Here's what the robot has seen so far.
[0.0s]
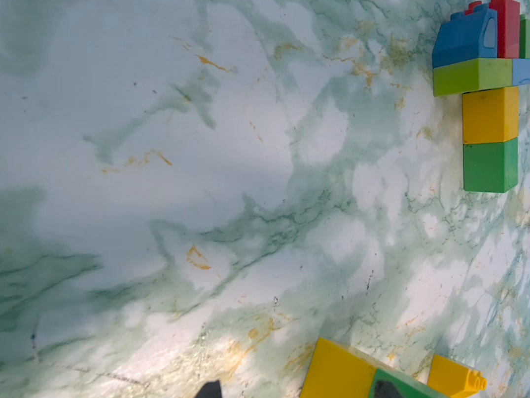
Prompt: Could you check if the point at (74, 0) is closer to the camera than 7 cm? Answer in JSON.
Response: {"value": false}

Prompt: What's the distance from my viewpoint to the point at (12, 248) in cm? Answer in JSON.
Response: {"value_cm": 10.2}

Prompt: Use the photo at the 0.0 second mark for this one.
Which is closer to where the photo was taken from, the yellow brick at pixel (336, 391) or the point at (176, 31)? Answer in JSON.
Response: {"value": "point at (176, 31)"}

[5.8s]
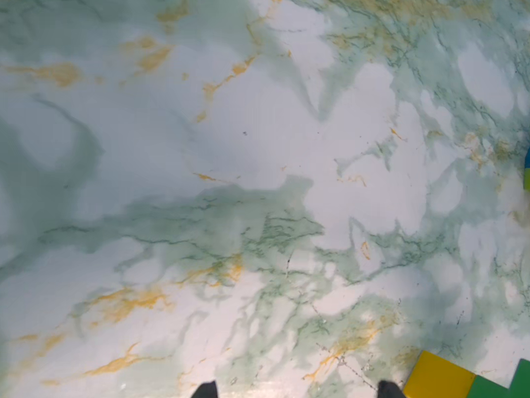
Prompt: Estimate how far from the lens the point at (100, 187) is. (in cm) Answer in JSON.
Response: {"value_cm": 13.2}

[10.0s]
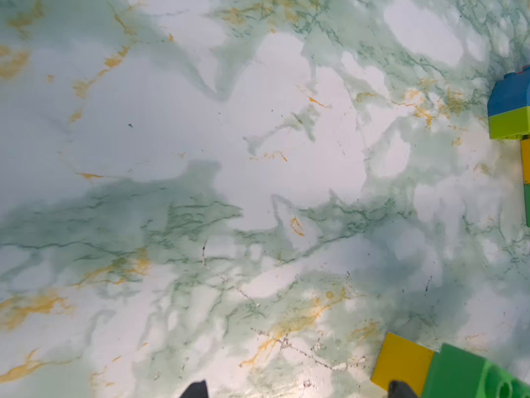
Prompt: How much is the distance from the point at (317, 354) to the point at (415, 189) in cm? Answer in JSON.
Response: {"value_cm": 13.0}

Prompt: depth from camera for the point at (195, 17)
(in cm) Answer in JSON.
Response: {"value_cm": 17.8}

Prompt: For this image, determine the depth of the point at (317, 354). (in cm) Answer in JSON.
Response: {"value_cm": 19.4}

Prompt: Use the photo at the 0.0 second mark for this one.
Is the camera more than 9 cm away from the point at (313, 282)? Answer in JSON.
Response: {"value": true}

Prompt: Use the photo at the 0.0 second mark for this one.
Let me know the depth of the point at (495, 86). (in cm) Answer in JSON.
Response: {"value_cm": 22.8}

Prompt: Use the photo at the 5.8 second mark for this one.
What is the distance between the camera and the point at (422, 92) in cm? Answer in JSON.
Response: {"value_cm": 21.9}

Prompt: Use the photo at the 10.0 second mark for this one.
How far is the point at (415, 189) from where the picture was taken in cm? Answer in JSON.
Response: {"value_cm": 23.5}

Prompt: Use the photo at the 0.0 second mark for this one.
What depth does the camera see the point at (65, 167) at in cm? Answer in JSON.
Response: {"value_cm": 10.9}

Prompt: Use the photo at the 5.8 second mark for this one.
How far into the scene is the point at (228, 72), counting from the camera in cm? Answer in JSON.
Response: {"value_cm": 15.6}

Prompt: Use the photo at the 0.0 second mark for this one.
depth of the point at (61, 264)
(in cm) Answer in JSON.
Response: {"value_cm": 10.9}

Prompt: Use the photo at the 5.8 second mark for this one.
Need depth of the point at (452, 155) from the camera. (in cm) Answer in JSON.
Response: {"value_cm": 23.7}

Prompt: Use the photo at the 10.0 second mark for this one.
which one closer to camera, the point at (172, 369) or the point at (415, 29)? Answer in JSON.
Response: {"value": "point at (172, 369)"}

